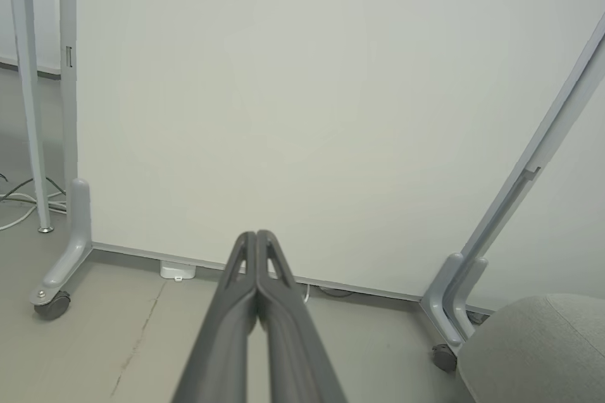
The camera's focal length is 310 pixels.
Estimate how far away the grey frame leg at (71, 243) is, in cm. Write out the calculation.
Physical span ~ 24.4 cm
Endpoints: (51, 300), (89, 193)
Span in pixels = sqrt((89 - 51)**2 + (300 - 193)**2) = 114 px
Distance from the camera = focal length * physical span / span in pixels = 310 * 24.4 / 114 = 66.4 cm
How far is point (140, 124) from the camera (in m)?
0.630
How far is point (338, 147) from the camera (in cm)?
66.5
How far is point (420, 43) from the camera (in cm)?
57.2
